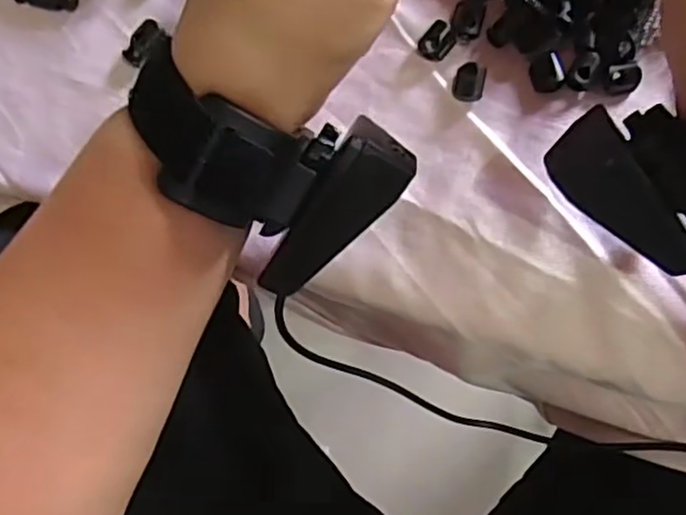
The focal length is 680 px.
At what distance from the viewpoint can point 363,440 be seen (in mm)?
800

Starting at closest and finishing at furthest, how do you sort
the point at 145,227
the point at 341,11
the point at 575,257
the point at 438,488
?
1. the point at 341,11
2. the point at 145,227
3. the point at 575,257
4. the point at 438,488

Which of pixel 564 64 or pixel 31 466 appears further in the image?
pixel 564 64

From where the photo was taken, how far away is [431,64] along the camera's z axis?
302 mm

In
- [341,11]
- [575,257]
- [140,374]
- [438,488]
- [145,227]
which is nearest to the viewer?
[341,11]

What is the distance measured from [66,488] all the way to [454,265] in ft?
0.577

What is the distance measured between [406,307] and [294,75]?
0.433 ft

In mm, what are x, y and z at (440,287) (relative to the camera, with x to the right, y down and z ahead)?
(44, 13, 301)

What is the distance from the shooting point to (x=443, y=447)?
0.756 meters

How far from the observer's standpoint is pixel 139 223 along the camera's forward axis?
0.712 ft

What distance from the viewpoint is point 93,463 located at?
0.244 m

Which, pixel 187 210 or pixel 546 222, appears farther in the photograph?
pixel 546 222

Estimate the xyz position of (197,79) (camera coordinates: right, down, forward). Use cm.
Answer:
(-4.3, -5.2, 20.9)

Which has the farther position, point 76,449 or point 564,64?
point 564,64

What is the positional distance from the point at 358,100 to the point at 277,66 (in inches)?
4.26

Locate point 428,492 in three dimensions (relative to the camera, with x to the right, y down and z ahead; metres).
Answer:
(0.097, 0.267, 0.754)

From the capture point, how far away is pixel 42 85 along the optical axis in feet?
1.053

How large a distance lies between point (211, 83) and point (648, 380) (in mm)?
217

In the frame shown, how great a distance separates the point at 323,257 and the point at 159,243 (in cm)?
6.5

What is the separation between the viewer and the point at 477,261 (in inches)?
11.66

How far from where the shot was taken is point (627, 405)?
31.7 cm

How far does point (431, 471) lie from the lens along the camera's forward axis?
2.482ft

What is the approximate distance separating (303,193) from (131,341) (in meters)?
0.077
